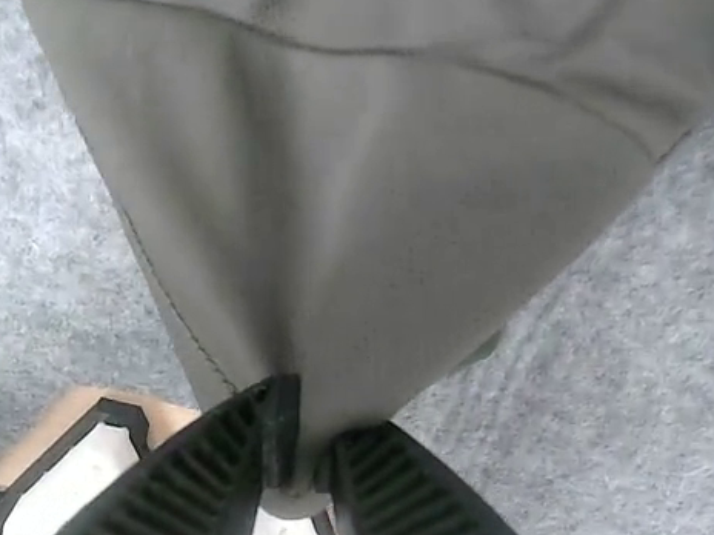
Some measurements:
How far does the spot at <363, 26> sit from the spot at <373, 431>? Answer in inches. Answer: 3.9 inches
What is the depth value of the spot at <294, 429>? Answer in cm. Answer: 12.1 centimeters
